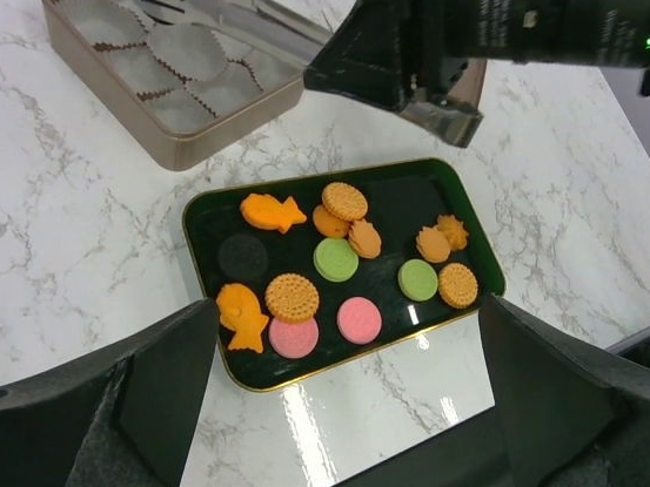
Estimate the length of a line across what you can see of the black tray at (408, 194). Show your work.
Real size ≈ 18.1 cm
Edges: (316, 177), (374, 350)
Size in pixels = √((374 - 316)² + (350 - 177)²) = 182 px
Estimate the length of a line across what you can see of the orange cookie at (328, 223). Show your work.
Real size ≈ 3.8 cm
Edges: (313, 213), (345, 235)
Size in pixels = √((345 - 313)² + (235 - 213)²) = 39 px
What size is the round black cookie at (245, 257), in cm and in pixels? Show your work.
Real size ≈ 4.2 cm
Edges: (219, 257), (267, 257)
Size in pixels = 267 - 219 = 48 px
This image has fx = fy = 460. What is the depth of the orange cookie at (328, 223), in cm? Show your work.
Depth = focal length · real size / size in pixels = 460 · 3.8 / 39 = 44.8 cm
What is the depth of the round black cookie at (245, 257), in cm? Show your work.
Depth = focal length · real size / size in pixels = 460 · 4.2 / 48 = 40.2 cm
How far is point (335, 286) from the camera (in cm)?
44.5
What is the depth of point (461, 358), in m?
0.478
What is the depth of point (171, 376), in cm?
11.1
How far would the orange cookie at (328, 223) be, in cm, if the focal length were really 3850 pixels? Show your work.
Depth = focal length · real size / size in pixels = 3850 · 3.8 / 39 = 375.1 cm
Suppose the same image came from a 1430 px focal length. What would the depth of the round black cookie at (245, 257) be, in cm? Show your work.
Depth = focal length · real size / size in pixels = 1430 · 4.2 / 48 = 125.1 cm
